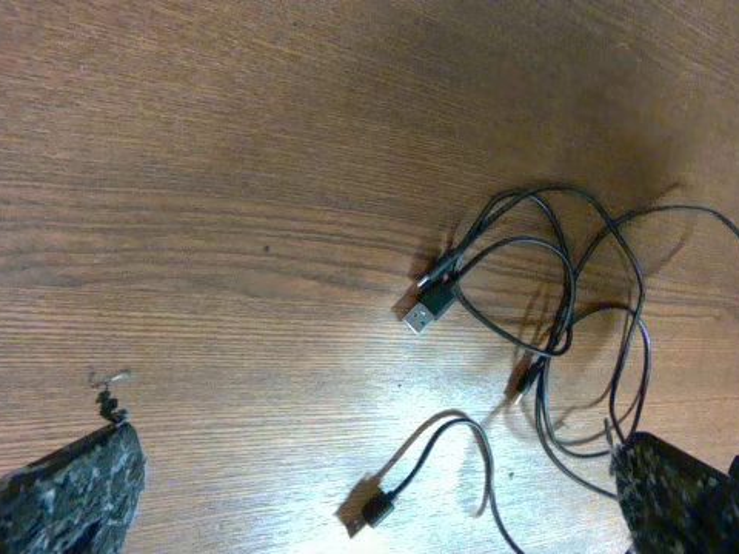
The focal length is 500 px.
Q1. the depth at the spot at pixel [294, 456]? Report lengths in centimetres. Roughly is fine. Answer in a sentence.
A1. From where the picture was taken, the spot at pixel [294, 456] is about 25 cm away.

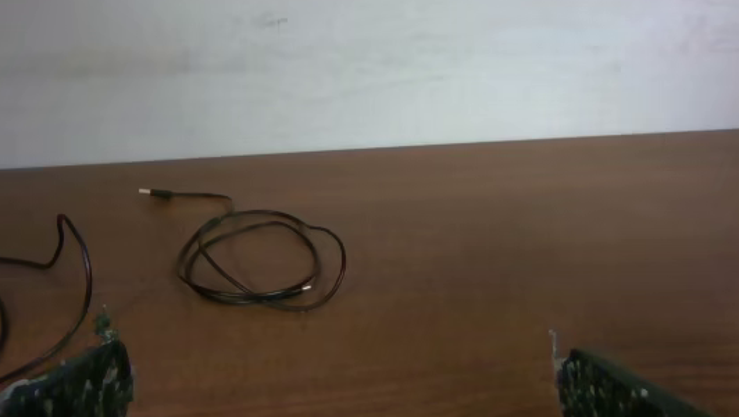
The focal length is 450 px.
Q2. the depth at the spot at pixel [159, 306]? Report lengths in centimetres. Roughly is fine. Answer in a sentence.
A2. From where the picture was taken, the spot at pixel [159, 306] is about 36 cm away.

